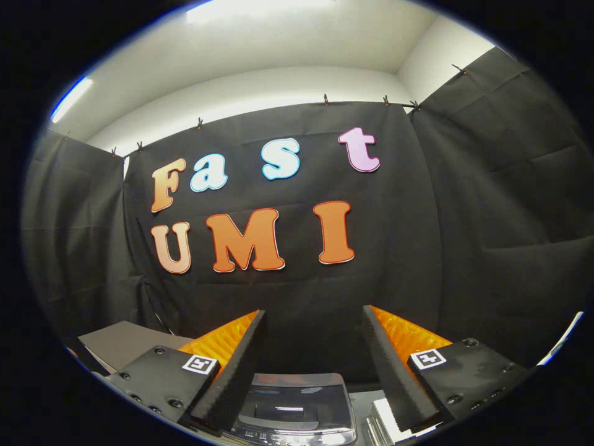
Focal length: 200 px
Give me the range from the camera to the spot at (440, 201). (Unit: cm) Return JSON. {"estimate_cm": 83.5}
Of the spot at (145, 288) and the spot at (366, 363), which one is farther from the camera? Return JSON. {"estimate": "spot at (145, 288)"}
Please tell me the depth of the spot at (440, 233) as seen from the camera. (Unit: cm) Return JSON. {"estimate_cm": 83.6}
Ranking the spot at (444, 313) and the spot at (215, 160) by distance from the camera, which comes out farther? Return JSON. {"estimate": "spot at (215, 160)"}
